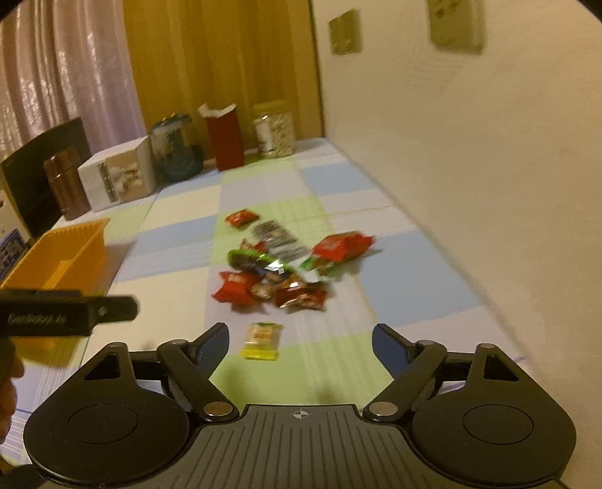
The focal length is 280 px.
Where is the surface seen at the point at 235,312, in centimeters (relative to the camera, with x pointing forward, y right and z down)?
(29.5, -6.8, 5.6)

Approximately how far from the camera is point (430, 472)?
36 mm

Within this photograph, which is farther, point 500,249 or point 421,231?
point 421,231

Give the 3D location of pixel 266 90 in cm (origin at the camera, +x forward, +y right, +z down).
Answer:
(66.5, -9.0, -46.5)

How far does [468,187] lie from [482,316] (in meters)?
0.137

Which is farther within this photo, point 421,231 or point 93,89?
point 93,89

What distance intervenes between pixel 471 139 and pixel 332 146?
1.696 ft

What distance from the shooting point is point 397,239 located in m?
0.360

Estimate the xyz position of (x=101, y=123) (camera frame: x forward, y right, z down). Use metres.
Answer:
(1.236, -1.190, -0.824)

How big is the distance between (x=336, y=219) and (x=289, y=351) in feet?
0.764

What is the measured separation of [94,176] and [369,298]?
690 mm

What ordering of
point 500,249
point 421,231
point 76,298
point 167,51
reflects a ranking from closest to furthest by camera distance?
1. point 76,298
2. point 500,249
3. point 421,231
4. point 167,51

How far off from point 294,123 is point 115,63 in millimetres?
1302

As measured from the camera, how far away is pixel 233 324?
28.2 cm

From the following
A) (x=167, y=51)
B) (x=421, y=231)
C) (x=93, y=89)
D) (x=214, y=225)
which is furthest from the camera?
(x=93, y=89)

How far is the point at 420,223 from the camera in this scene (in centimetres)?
37.8

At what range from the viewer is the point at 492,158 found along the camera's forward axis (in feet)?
0.669

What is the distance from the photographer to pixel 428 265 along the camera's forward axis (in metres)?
0.313

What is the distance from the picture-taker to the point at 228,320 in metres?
0.288

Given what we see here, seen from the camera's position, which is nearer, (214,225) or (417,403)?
(417,403)

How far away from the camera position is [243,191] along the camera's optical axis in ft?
1.770

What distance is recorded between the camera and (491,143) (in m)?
0.198

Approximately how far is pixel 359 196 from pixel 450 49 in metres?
0.295
